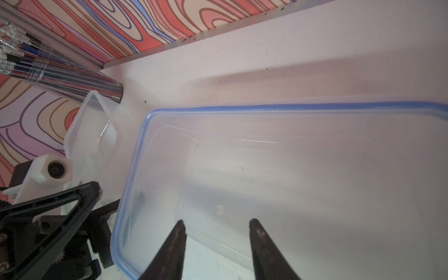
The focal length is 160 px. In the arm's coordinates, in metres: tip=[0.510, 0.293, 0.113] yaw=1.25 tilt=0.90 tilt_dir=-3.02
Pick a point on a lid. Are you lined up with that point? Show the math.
Lid: at (336, 172)
Spot straight below the gripper: (258, 214)
Offset right in the picture ≈ 0.080 m
Offset up in the picture ≈ 0.039 m
Picture right, in the arm's axes = (cos(yaw), sin(yaw)) = (cos(1.25), sin(1.25)) = (0.315, 0.949)
Picture up, in the arm's axes = (-sin(yaw), cos(yaw)) = (-0.949, 0.315)
Move = offset right × picture right + offset up × picture up = 0.080 × (0.315, 0.949) + 0.039 × (-0.949, 0.315) = (-0.012, 0.088) m
Target = tip + move = (0.510, 0.293) + (-0.012, 0.088) = (0.498, 0.381) m
Length of the move = √((-0.012)² + 0.088²) = 0.089 m
Lined up (within 0.02 m)? 0.089 ≥ 0.02, so no
